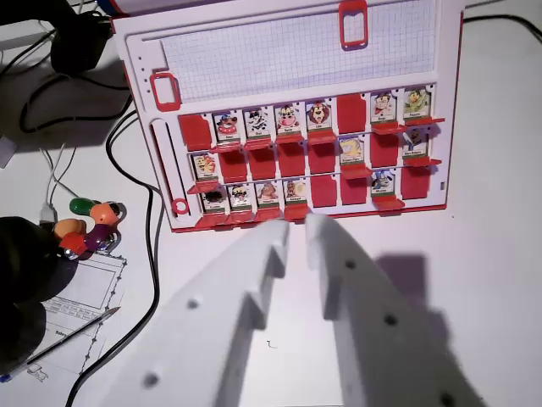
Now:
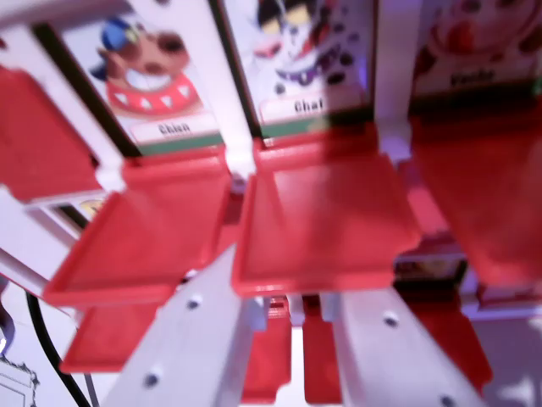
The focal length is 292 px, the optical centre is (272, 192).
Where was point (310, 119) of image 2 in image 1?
[258, 136]
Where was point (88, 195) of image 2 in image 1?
[206, 150]
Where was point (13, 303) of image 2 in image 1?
[125, 226]
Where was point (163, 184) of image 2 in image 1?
[226, 146]
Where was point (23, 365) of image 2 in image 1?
[120, 256]
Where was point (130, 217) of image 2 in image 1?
[220, 148]
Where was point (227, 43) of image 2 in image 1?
[244, 120]
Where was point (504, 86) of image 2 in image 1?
[294, 132]
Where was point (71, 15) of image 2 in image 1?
[218, 113]
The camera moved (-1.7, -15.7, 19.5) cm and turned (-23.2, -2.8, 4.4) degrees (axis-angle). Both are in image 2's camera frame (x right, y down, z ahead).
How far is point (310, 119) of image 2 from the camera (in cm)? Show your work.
Match in image 1: (258, 136)
Lens distortion: small
Corrected for the turn = (258, 136) rotated by (23.2, 2.8, -4.4) degrees = (261, -4)
Disparity in y = -4 - 119 = -123 px
Pixels from centre = -4 - 192 = -196 px
Depth = (focal length * move down - pixels from centre * move ahead) / disparity = (292 * (-15.7) - (-196) * 19.5) / (-123) = (-4584.4 - (-3822)) / (-123) = -762.4 / (-123) = 6.2 cm
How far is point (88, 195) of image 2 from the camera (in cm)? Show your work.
Match in image 1: (206, 150)
Lens distortion: small
Corrected for the turn = (206, 150) rotated by (23.2, 2.8, -4.4) degrees = (204, 21)
Disparity in y = 21 - 195 = -174 px
Pixels from centre = 21 - 192 = -171 px
Depth = (focal length * move down - pixels from centre * move ahead) / disparity = (292 * (-15.7) - (-171) * 19.5) / (-174) = (-4584.4 - (-3334.5)) / (-174) = -1249.9 / (-174) = 7.2 cm
